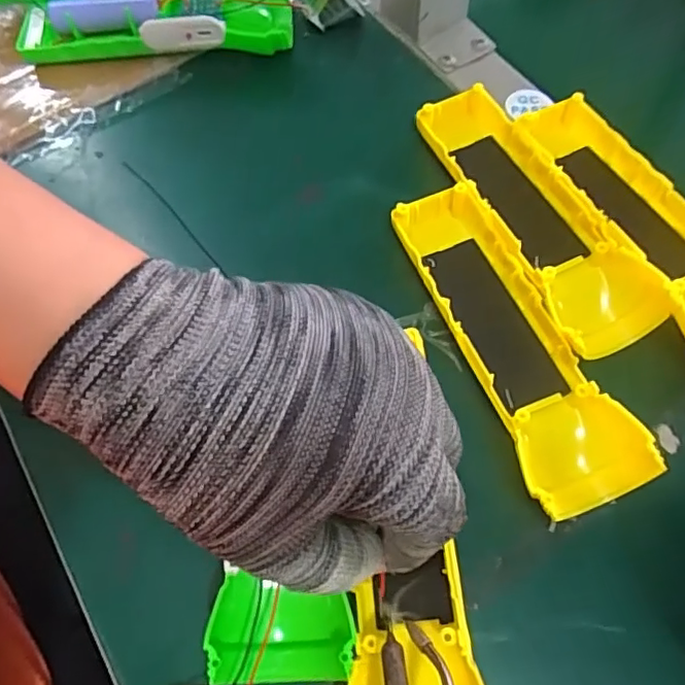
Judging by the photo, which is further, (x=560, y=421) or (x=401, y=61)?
(x=401, y=61)

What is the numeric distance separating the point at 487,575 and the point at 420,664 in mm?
43

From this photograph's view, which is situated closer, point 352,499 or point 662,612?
point 352,499

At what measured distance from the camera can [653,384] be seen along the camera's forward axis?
26.9 cm

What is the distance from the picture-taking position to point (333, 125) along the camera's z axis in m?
0.365

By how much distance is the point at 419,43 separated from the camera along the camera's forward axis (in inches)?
14.22

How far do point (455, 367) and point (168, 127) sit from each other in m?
0.234

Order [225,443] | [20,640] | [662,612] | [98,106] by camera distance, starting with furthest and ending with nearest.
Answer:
[98,106]
[20,640]
[662,612]
[225,443]

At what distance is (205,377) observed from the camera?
15.6cm

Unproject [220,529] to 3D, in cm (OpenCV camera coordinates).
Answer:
(-3.3, 5.1, 16.1)

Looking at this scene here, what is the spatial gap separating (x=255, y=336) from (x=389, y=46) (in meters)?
0.276

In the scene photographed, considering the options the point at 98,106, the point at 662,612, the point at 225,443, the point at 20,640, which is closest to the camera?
the point at 225,443

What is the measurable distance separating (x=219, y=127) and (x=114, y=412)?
267 millimetres

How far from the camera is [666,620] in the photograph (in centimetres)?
23.2

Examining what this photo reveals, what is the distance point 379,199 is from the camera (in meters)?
0.324

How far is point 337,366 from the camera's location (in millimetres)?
160

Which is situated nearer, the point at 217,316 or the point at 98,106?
the point at 217,316

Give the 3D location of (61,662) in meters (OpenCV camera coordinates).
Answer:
(-0.148, 0.169, 0.311)

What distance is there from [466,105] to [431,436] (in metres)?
0.230

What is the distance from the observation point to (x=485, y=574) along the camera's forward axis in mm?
239

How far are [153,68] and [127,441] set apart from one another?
29.4cm

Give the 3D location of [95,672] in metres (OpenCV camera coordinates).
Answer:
(-0.131, 0.174, 0.312)

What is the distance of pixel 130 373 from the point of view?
156 mm
